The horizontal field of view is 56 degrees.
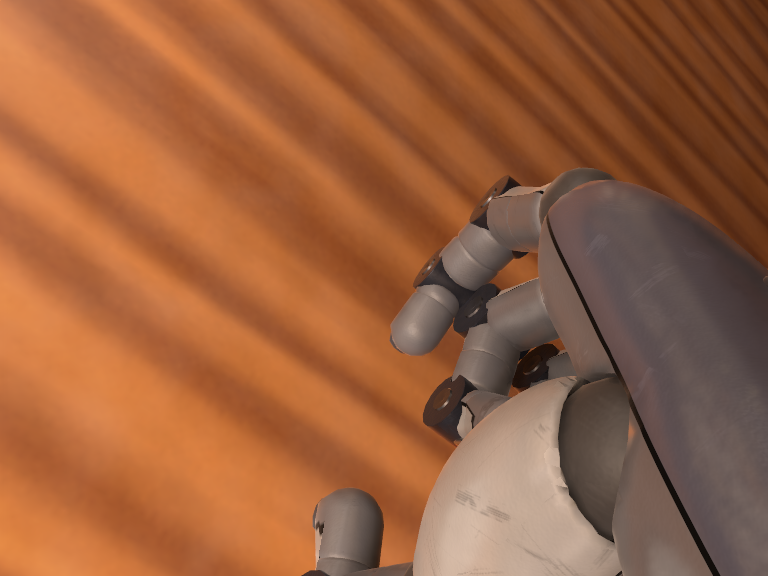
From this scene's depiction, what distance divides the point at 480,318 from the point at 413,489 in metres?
0.19

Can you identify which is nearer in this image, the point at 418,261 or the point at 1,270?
the point at 1,270

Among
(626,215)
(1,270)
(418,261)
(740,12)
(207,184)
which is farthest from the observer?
(740,12)

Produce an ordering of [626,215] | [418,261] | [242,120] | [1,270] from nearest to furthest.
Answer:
[626,215] → [1,270] → [242,120] → [418,261]

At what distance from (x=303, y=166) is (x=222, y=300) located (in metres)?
0.09

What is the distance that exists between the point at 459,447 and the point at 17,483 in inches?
8.09

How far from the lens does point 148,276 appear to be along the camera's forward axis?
308mm

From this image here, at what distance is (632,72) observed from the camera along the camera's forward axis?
622 millimetres

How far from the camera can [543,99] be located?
529 mm

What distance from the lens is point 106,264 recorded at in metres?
0.30

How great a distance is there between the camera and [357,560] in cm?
15.1

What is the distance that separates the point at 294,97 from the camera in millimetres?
389

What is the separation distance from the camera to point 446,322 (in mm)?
193

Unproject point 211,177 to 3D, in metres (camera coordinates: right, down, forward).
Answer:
(-0.081, -0.052, 0.343)

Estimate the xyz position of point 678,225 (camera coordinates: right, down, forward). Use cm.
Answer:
(4.6, -1.0, 11.4)

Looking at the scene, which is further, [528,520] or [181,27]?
[181,27]

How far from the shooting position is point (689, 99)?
670 millimetres

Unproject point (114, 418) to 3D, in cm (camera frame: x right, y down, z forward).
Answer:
(-10.4, 5.1, 28.2)

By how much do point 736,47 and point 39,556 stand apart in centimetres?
80.5

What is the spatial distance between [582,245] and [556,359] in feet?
0.22

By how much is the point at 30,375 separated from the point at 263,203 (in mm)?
134

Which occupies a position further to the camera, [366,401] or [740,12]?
[740,12]

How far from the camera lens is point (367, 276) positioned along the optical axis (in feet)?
1.24
